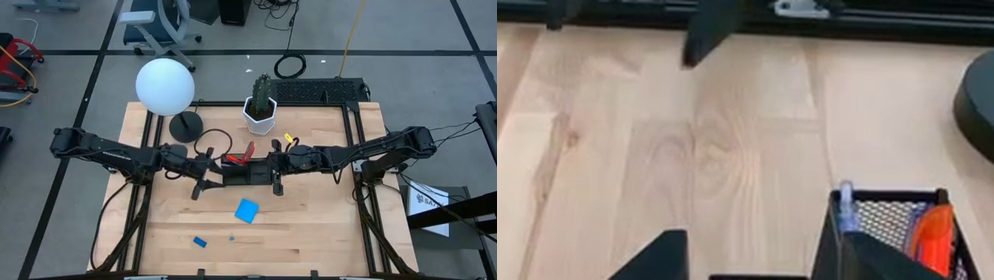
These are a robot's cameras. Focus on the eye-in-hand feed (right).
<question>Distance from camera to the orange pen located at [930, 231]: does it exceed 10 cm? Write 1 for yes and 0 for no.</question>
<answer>1</answer>
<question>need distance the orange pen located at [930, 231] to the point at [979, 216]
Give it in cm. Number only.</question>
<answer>18.3</answer>
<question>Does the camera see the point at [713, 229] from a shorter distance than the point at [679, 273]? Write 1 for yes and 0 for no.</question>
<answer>0</answer>
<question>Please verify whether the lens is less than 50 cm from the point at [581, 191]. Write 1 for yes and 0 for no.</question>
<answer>1</answer>
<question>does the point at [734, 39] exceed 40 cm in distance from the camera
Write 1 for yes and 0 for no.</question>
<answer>1</answer>
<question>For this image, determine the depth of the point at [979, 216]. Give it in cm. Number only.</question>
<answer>41.6</answer>
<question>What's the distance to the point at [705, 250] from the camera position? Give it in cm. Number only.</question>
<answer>37.0</answer>
